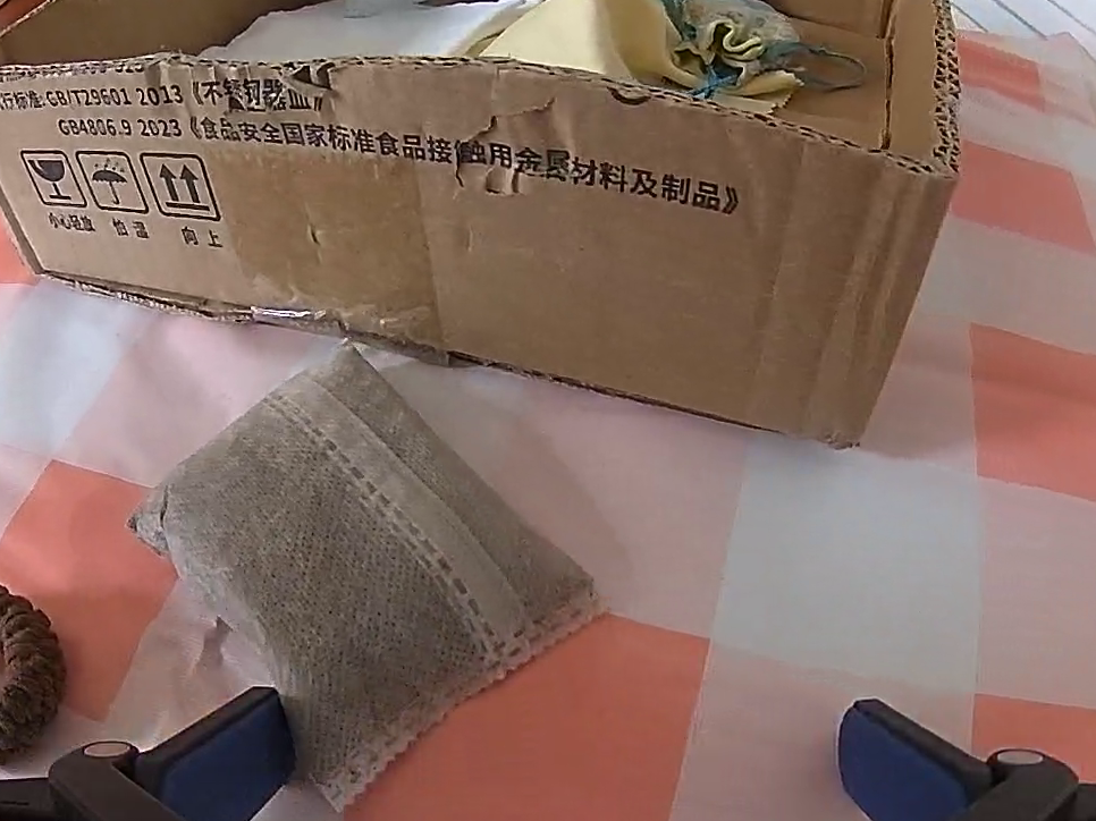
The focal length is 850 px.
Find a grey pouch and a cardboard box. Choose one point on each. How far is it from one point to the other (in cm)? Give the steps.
Grey pouch: at (386, 587), depth ≈ 15.3 cm
Cardboard box: at (626, 239), depth ≈ 15.3 cm
Difference across the image ≈ 7.9 cm
Depth difference = 15.3 - 15.3 = 0.0 cm
Total distance = √(difference across the image² + depth difference²) = √(7.9² + 0.0²) = 7.9 cm
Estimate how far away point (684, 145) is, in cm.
13.4
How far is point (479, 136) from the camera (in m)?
0.145
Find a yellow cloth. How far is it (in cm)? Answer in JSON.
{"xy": [607, 24], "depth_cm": 21.9}
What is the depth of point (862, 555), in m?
0.174
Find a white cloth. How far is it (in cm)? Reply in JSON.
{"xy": [304, 34], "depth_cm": 26.4}
